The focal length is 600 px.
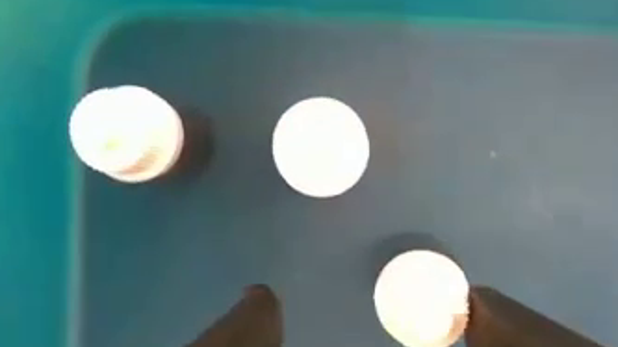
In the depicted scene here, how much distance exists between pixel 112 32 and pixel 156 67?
0.013 m

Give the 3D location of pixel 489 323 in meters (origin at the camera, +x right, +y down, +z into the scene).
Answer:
(0.028, 0.023, 0.092)

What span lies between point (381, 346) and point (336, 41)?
74mm

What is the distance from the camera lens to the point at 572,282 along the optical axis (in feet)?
0.467

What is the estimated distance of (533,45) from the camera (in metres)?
0.141

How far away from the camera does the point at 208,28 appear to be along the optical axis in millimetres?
145

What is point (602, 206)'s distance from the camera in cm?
14.1

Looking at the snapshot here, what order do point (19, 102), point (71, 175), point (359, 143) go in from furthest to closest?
point (71, 175)
point (19, 102)
point (359, 143)

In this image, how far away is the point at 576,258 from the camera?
142 mm

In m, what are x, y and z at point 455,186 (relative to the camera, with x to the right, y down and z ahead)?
(0.035, 0.003, 0.143)

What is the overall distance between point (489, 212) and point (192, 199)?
72 mm

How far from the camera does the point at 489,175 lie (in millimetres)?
143

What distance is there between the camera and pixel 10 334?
4.94 inches

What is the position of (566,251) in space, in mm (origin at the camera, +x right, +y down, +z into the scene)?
(62, 19, 142)

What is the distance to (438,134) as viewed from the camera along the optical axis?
14.3cm

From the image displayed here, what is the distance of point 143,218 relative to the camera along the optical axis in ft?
0.484

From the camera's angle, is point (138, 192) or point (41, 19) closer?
point (41, 19)

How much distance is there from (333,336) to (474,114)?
0.209 feet

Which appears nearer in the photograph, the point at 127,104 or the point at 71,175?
the point at 127,104

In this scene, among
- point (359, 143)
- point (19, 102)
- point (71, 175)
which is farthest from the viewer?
point (71, 175)

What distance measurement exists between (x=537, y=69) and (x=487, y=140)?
0.020 meters

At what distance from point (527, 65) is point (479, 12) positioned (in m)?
0.018

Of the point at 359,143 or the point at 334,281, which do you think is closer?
the point at 359,143
